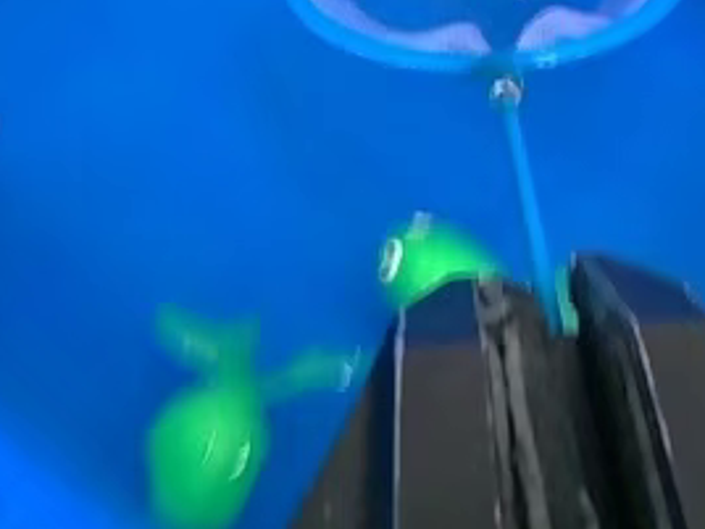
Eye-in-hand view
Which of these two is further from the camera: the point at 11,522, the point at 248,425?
the point at 248,425
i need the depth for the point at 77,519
approx. 4.6 inches
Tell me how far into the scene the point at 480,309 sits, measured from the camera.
approx. 3.0 inches
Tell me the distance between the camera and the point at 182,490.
approx. 6.8 inches
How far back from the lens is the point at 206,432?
approx. 6.7 inches
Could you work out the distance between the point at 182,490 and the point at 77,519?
approx. 2.3 inches
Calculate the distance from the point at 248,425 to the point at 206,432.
approx. 0.3 inches
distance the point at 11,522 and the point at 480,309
approx. 2.6 inches
